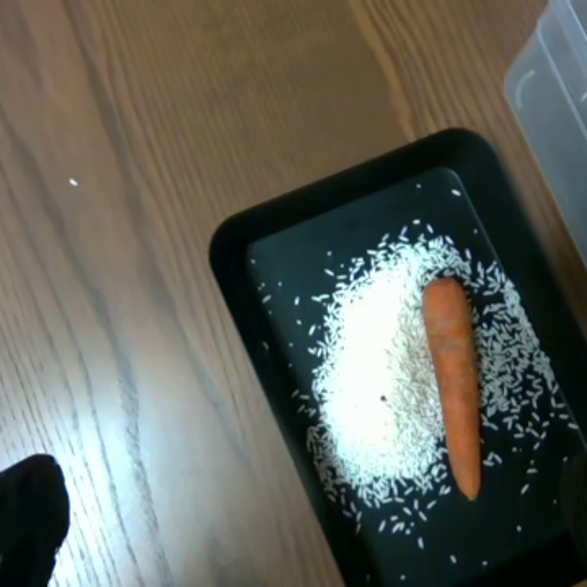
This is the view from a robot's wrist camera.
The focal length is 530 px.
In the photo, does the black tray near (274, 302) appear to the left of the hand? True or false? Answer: true
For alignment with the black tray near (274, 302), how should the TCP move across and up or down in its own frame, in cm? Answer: It's 2.4 centimetres left and 8.5 centimetres down.
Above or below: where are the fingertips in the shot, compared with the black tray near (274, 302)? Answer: The fingertips appear below the black tray near (274, 302) in the shot.
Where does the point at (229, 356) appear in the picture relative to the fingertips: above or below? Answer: The point at (229, 356) appears above the fingertips in the picture.
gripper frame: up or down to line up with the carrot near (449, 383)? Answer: Go down.
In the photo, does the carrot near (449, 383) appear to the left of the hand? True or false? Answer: false
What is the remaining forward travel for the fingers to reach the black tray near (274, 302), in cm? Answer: 23.8 centimetres or so.
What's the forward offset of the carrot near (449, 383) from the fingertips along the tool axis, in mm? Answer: 198 millimetres forward.
